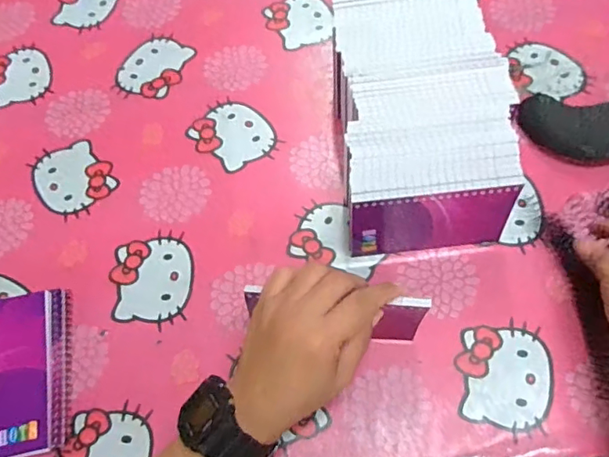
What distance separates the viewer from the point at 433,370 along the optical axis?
417 millimetres

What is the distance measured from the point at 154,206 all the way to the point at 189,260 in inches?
2.73

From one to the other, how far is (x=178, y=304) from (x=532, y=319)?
11.73 inches

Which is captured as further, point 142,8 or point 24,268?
point 142,8

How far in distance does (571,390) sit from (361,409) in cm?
16.4

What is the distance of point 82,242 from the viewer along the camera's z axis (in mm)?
484

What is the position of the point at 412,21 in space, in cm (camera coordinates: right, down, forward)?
(9.6, -18.4, 47.6)

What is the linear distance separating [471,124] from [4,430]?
0.44 meters

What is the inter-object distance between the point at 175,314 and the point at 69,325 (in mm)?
91

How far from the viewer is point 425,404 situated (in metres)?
0.41

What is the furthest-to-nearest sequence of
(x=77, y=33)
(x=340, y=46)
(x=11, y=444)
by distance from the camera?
(x=77, y=33), (x=340, y=46), (x=11, y=444)

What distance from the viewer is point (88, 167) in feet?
1.70

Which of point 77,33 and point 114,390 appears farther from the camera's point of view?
point 77,33

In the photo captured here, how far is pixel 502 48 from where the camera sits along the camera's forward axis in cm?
56.3

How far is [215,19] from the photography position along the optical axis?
608 mm

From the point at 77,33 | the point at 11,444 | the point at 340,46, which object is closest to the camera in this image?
the point at 11,444

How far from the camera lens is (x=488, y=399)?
1.327 feet

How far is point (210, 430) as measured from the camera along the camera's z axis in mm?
323

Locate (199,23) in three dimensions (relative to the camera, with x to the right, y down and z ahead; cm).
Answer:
(-12.0, -23.2, 60.6)

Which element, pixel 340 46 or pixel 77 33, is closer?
pixel 340 46

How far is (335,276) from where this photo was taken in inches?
13.67

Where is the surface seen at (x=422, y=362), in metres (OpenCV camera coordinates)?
(0.095, 0.109, 0.420)

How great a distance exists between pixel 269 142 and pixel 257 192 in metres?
0.06
